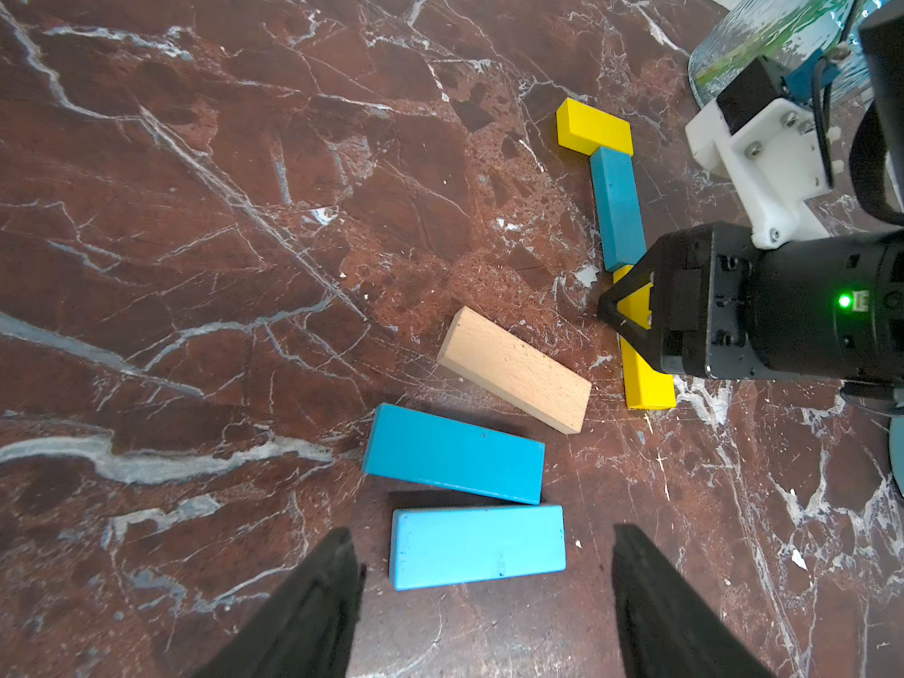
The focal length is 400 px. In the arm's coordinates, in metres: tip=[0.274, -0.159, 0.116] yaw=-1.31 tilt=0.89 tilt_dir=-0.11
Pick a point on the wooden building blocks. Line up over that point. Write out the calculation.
Wooden building blocks: at (452, 454)
Spot straight below the gripper: (392, 512)
Error right in the image ≈ 0.025 m
Error up in the image ≈ 0.024 m
Image right, in the arm's axes = (cos(yaw), sin(yaw)) = (cos(-1.31), sin(-1.31)) = (0.258, -0.966)
Image up, in the arm's axes = (-sin(yaw), cos(yaw)) = (0.966, 0.258)
Move = error right · image right + error up · image up = 0.025 · (0.258, -0.966) + 0.024 · (0.966, 0.258) = (0.030, -0.018) m
Target = tip + move = (0.274, -0.159) + (0.030, -0.018) = (0.304, -0.177) m
Length of the move = √(0.030² + (-0.018)²) = 0.035 m
Lined up before the move (within 0.02 m)? 0.035 ≥ 0.02, so no
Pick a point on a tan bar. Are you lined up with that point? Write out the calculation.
Tan bar: at (514, 368)
Spot straight below the gripper: (392, 512)
Error right in the image ≈ 0.060 m
Error up in the image ≈ 0.067 m
Image right, in the arm's axes = (cos(yaw), sin(yaw)) = (cos(-1.31), sin(-1.31)) = (0.258, -0.966)
Image up, in the arm's axes = (-sin(yaw), cos(yaw)) = (0.966, 0.258)
Move = error right · image right + error up · image up = 0.060 · (0.258, -0.966) + 0.067 · (0.966, 0.258) = (0.080, -0.041) m
Target = tip + move = (0.274, -0.159) + (0.080, -0.041) = (0.354, -0.200) m
Length of the move = √(0.080² + (-0.041)²) = 0.090 m
Lined up (within 0.02 m)? 0.090 ≥ 0.02, so no
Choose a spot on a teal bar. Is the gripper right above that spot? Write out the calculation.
Teal bar: at (618, 208)
Spot straight below the gripper: (392, 512)
Error right in the image ≈ 0.147 m
Error up in the image ≈ 0.185 m
Image right, in the arm's axes = (cos(yaw), sin(yaw)) = (cos(-1.31), sin(-1.31)) = (0.258, -0.966)
Image up, in the arm's axes = (-sin(yaw), cos(yaw)) = (0.966, 0.258)
Move = error right · image right + error up · image up = 0.147 · (0.258, -0.966) + 0.185 · (0.966, 0.258) = (0.217, -0.094) m
Target = tip + move = (0.274, -0.159) + (0.217, -0.094) = (0.491, -0.253) m
Length of the move = √(0.217² + (-0.094)²) = 0.236 m
Lined up (within 0.02 m)? 0.236 ≥ 0.02, so no
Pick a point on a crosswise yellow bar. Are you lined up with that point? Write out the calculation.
Crosswise yellow bar: at (594, 127)
Spot straight below the gripper: (392, 512)
Error right in the image ≈ 0.130 m
Error up in the image ≈ 0.247 m
Image right, in the arm's axes = (cos(yaw), sin(yaw)) = (cos(-1.31), sin(-1.31)) = (0.258, -0.966)
Image up, in the arm's axes = (-sin(yaw), cos(yaw)) = (0.966, 0.258)
Move = error right · image right + error up · image up = 0.130 · (0.258, -0.966) + 0.247 · (0.966, 0.258) = (0.272, -0.062) m
Target = tip + move = (0.274, -0.159) + (0.272, -0.062) = (0.546, -0.221) m
Length of the move = √(0.272² + (-0.062)²) = 0.279 m
Lined up (within 0.02 m)? 0.279 ≥ 0.02, so no
